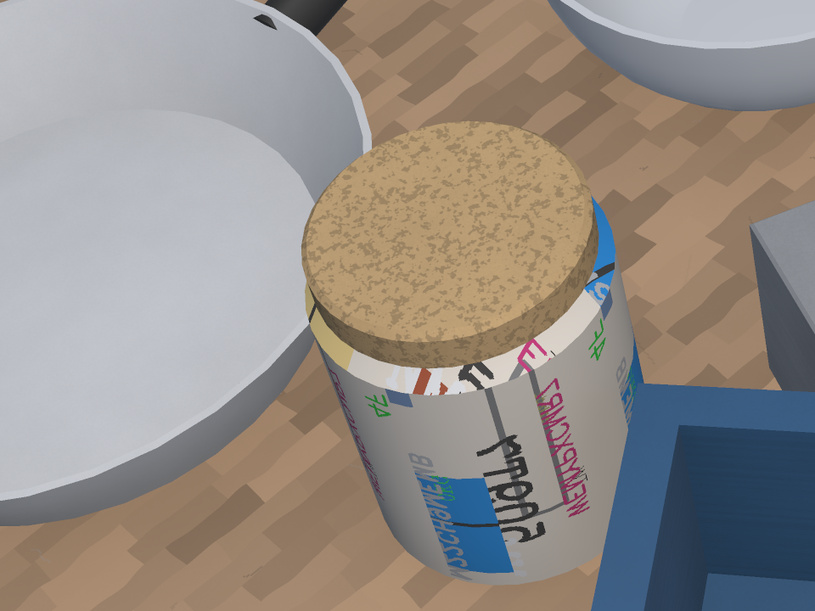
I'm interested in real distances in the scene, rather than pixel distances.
range the spot at pixel (432, 206) to the spot at pixel (643, 458): 9.0cm
range the spot at pixel (711, 313) to the jar at (476, 346): 15.8cm
range the spot at pixel (778, 494) to the spot at pixel (148, 85): 32.7cm
range the spot at pixel (716, 187) to the spot at pixel (331, 81): 13.8cm
depth to the spot at pixel (148, 85): 80.9cm
the spot at pixel (778, 494)-to-spot at pixel (331, 81) depth gap: 15.7cm
the jar at (476, 346) distance from viewpoint: 55.9cm
